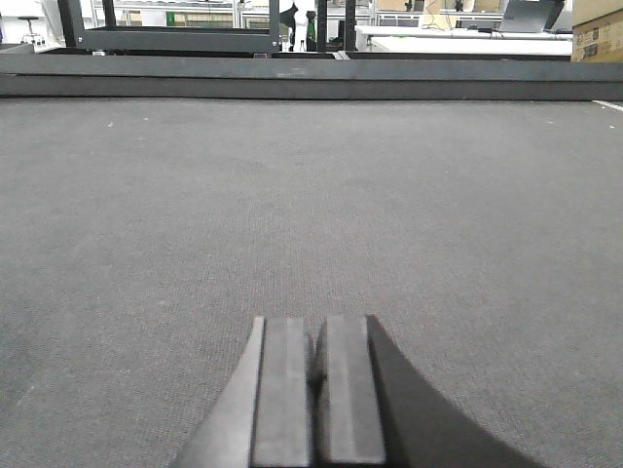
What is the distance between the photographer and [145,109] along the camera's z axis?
925 mm

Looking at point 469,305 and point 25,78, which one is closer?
point 469,305

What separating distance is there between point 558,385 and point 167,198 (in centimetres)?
41.1

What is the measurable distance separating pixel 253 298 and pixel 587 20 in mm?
1164

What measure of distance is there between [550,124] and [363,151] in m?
0.370

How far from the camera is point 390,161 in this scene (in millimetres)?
669

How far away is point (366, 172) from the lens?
0.627 metres

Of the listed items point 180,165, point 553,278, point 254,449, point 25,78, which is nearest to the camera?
point 254,449

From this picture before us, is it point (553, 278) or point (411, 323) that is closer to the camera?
point (411, 323)

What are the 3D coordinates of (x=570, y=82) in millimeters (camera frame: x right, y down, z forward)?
(537, -281, 1005)

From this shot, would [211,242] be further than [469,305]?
Yes

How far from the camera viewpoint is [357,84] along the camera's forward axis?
3.285ft

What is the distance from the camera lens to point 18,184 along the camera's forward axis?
563mm

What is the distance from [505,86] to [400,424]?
106.1 centimetres

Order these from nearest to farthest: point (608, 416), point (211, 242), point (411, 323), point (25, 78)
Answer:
point (608, 416), point (411, 323), point (211, 242), point (25, 78)

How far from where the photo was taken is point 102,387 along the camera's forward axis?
0.278 metres

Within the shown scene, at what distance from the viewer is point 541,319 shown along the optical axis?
1.131ft

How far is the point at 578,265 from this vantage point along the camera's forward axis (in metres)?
0.413

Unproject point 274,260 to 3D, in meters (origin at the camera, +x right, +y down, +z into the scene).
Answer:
(-0.032, 0.037, 0.416)

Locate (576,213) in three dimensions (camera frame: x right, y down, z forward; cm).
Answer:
(27.9, -0.5, 51.1)

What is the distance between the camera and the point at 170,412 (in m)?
0.263

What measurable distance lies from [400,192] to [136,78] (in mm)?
683

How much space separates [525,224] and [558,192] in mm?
111
